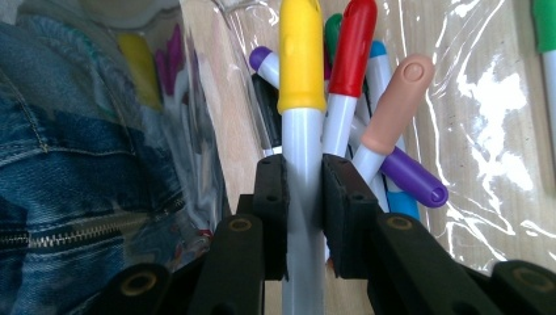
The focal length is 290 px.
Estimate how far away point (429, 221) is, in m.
0.186
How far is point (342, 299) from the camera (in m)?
0.207
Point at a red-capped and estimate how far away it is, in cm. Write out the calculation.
Location: (350, 45)
Edges: (338, 43), (369, 50)
Size in the image = sqrt((369 - 338)^2 + (50 - 43)^2) = 32 px
Real size: about 1.5 cm
Depth = focal length * real size / size in the image = 290 * 1.5 / 32 = 13.6 cm
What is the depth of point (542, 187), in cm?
17.1
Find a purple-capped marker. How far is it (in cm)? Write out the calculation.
Location: (412, 177)
Edges: (406, 191), (425, 169)
Size in the image = sqrt((425 - 406)^2 + (191 - 169)^2) = 29 px
Real size: about 1.5 cm
Depth = focal length * real size / size in the image = 290 * 1.5 / 29 = 15.0 cm
